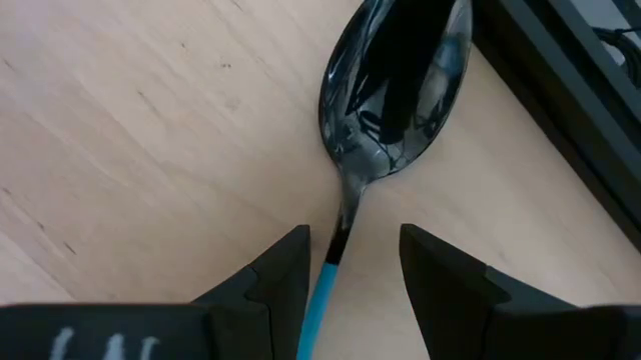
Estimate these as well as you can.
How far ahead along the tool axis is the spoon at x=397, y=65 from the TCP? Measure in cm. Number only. 1.3
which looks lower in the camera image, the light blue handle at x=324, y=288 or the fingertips The light blue handle at x=324, y=288.
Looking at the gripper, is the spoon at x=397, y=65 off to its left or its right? right
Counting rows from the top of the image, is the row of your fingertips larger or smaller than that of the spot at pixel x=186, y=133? Larger.
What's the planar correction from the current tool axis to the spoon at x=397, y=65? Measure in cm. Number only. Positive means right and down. 1.3, -5.4
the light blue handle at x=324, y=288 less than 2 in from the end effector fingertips Yes.
